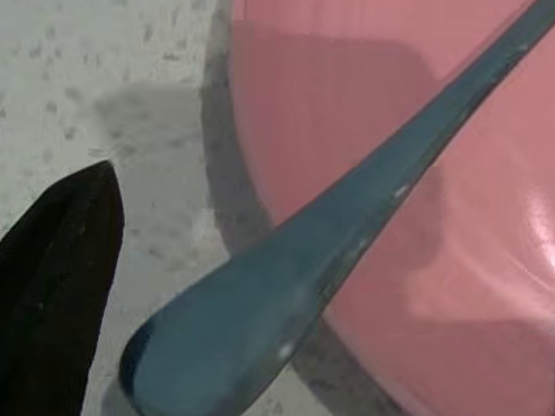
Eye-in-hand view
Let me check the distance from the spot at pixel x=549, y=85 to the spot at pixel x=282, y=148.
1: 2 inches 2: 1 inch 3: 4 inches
1
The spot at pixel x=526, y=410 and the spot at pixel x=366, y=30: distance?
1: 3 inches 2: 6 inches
1
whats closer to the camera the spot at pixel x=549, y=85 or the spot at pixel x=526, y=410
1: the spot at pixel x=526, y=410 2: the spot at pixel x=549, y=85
1
